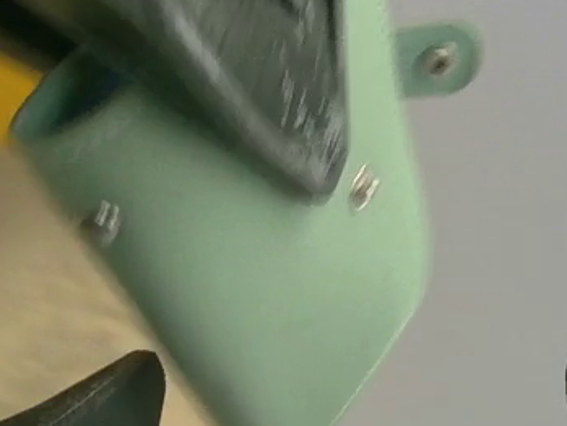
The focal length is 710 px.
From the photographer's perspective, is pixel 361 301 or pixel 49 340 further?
pixel 49 340

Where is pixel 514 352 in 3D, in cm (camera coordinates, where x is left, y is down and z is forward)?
(-23.1, 13.8, 67.5)

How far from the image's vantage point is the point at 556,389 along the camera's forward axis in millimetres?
665

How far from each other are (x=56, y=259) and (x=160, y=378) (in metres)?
0.447

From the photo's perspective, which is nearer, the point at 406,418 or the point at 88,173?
the point at 88,173

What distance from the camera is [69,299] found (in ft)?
1.846

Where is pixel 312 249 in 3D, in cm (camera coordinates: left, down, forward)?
(-0.6, 0.7, 13.4)

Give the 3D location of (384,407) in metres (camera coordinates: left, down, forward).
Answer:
(-0.112, 0.215, 0.760)

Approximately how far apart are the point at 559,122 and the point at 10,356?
475 millimetres

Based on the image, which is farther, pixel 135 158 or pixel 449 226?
pixel 449 226

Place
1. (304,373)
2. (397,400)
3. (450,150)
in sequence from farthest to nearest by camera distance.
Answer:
(397,400) → (450,150) → (304,373)

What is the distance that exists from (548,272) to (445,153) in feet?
0.485

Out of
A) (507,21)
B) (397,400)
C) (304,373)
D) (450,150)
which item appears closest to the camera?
(304,373)

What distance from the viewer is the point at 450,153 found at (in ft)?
2.149

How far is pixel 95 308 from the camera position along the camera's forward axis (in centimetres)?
57.8

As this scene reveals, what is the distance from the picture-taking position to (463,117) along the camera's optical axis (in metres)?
0.642

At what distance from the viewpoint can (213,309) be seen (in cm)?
12.1

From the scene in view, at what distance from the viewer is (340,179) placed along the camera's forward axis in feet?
0.452

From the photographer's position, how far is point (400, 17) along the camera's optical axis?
0.647 meters

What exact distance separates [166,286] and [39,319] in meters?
0.452

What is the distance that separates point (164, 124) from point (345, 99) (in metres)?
0.034

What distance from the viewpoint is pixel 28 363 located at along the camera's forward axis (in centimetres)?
51.2

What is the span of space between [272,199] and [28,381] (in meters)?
0.437
